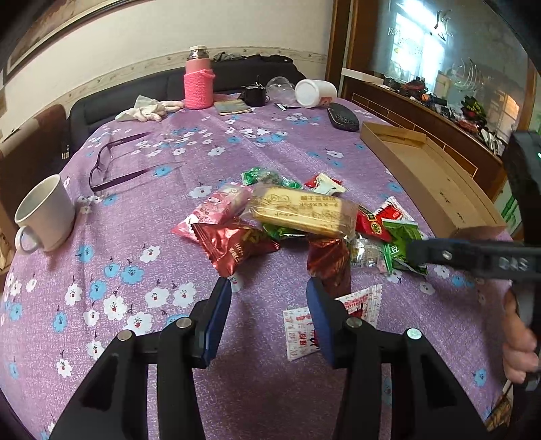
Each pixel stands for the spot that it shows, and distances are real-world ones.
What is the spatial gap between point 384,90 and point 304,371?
135.3 cm

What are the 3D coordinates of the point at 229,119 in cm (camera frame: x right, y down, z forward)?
(-8.4, -22.9, 39.2)

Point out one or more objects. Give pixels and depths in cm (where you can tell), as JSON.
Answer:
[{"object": "white-and-red sachet", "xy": [358, 304]}, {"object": "red foil pouch", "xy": [233, 245], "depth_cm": 14.2}, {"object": "clear-wrapped golden biscuit bar", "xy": [300, 210]}, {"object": "pink packet", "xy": [216, 210], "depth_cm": 18.4}, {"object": "pink-sleeved flask", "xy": [198, 81], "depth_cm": 41.7}, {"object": "white mug", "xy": [46, 210]}]

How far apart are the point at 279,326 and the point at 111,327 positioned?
0.440 ft

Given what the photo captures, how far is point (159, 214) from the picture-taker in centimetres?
20.4

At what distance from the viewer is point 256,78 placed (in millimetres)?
1223

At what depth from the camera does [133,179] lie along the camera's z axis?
246 mm

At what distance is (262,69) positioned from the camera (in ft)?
3.96

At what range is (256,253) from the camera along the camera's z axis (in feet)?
0.57

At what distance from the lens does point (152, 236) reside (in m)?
0.18

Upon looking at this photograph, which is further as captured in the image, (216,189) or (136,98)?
(136,98)

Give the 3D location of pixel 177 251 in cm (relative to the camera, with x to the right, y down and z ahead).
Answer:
(-8.2, 2.1, 17.3)

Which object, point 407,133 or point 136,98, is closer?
point 407,133

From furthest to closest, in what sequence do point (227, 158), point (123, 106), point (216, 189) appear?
point (123, 106), point (227, 158), point (216, 189)

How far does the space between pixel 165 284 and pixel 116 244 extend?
7.9cm

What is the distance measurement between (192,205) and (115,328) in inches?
5.81

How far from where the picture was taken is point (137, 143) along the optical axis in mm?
331

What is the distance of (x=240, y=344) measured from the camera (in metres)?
0.12
